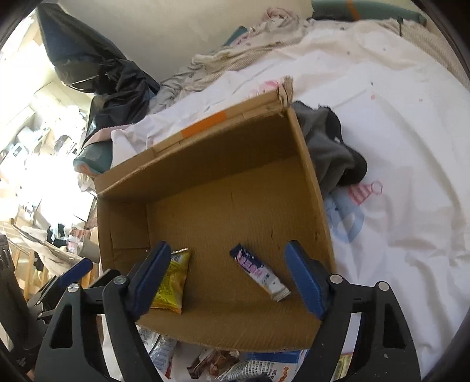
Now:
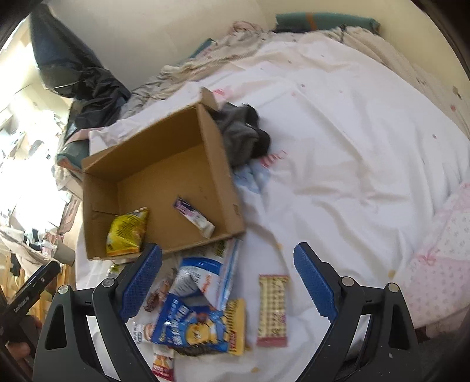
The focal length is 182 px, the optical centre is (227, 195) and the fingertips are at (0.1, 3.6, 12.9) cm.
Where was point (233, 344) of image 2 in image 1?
out of view
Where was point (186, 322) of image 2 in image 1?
out of view
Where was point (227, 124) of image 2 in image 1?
[306, 134]
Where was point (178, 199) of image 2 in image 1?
[240, 248]
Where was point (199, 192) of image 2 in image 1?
[269, 238]
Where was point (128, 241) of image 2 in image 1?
[166, 298]
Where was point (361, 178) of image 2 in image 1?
[456, 231]
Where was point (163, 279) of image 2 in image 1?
[215, 347]
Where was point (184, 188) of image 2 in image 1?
[247, 229]
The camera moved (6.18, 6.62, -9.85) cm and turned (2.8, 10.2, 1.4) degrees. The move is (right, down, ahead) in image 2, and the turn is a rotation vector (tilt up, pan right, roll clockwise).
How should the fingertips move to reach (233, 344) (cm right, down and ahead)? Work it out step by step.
Same point in image 1: out of view, so can't triangulate
Depth ≈ 15.3 cm
Right of the camera ≈ 0.6 cm
Down from the camera ≈ 16.8 cm
Offset = (right, down, depth) - fingertips = (0.6, 16.8, 15.3) - (0.1, 3.6, 12.9) = (0.5, 13.2, 2.4) cm
Between the fingers? no
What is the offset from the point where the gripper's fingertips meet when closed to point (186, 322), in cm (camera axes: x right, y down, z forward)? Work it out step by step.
Same point in image 1: out of view, so can't triangulate
Depth ≈ 17.5 cm
Right of the camera ≈ -5.0 cm
Down from the camera ≈ 15.2 cm
Offset = (right, down, depth) - fingertips = (-5.0, 15.2, 17.5) - (0.1, 3.6, 12.9) = (-5.1, 11.6, 4.6) cm
Between the fingers? no
